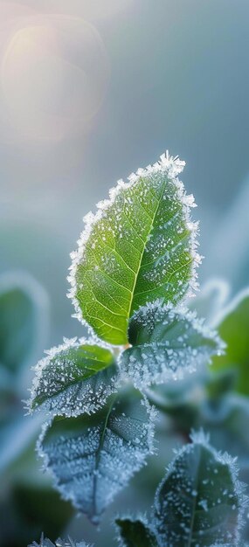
What is the direct line distance between the lower leaf @ (98, 452) and the leaf midrib @ (143, 251)? Round it. Use a full sentence.

The distance from the lower leaf @ (98, 452) to the leaf midrib @ (143, 251) is 4 centimetres.

So which is further, the spot at pixel (111, 273) or the spot at pixel (201, 415)? Use a full sentence.

Of the spot at pixel (111, 273) and the spot at pixel (201, 415), the one farther from the camera is the spot at pixel (201, 415).

Estimate the distance between the camera and the lower leaf @ (98, 452). Round it. Use a full sentence.

The lower leaf @ (98, 452) has a depth from the camera of 16 centimetres.

What is the depth value of the leaf midrib @ (143, 251)? Round it. Use a full sentence.

The distance from the camera to the leaf midrib @ (143, 251) is 17 centimetres.

Please compute the straight-line distance between the spot at pixel (201, 415) and the spot at pixel (128, 210). Round it. Use a full sentence.

The actual distance between the spot at pixel (201, 415) and the spot at pixel (128, 210) is close to 8 centimetres.

Estimate the camera's range to the spot at pixel (186, 211). Round it. Use a full sentence.

The spot at pixel (186, 211) lies at roughly 16 centimetres from the camera.

camera to the spot at pixel (128, 210) distance pls
Round it. Tell me briefly.

The spot at pixel (128, 210) sits 16 centimetres from the camera.

